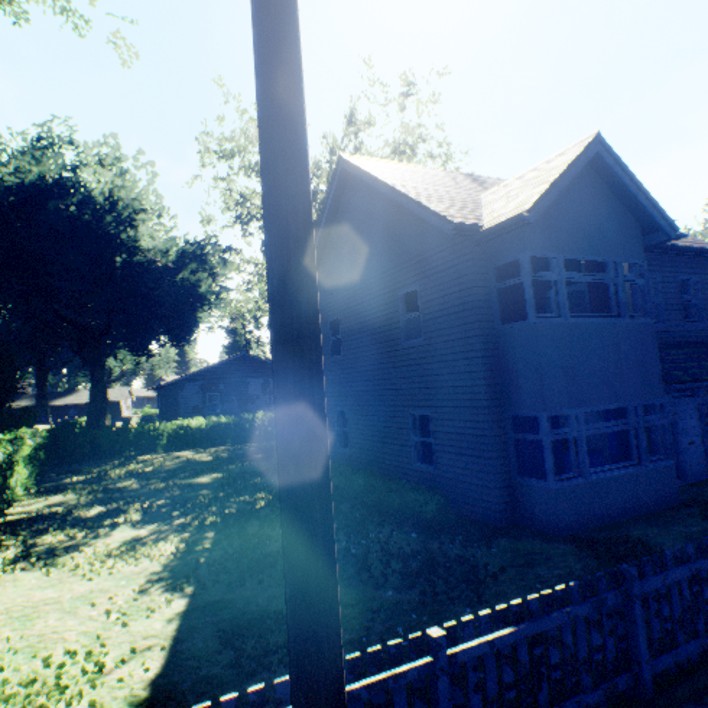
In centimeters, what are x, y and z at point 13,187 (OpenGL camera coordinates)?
(-2641, 1295, -3334)

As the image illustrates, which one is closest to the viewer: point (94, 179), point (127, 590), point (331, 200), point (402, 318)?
point (127, 590)

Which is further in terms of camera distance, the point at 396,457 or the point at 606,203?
the point at 396,457

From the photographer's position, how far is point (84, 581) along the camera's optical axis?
868cm

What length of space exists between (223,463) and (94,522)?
9.69 m

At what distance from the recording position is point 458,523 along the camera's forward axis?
1110 centimetres

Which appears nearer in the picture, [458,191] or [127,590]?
[127,590]

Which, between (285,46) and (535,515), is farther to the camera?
(535,515)

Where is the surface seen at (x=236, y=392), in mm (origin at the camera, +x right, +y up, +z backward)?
(-9668, -3086, -37124)

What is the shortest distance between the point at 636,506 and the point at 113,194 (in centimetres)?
3859

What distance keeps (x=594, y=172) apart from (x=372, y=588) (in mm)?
10902

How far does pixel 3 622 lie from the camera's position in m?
7.17

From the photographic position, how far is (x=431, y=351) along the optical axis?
12707 mm

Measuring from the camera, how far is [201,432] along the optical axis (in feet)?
101

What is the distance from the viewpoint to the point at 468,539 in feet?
33.2

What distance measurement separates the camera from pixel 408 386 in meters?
13.7

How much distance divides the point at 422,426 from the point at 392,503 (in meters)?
2.45

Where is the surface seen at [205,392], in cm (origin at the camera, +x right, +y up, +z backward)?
(-1182, -301, -3597)

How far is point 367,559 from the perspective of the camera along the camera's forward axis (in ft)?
30.3

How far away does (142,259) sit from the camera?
1412 inches

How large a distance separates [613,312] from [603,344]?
1.47m

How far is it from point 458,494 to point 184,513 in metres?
7.80

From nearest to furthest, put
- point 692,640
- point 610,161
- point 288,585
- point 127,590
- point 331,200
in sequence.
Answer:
1. point 288,585
2. point 692,640
3. point 127,590
4. point 610,161
5. point 331,200
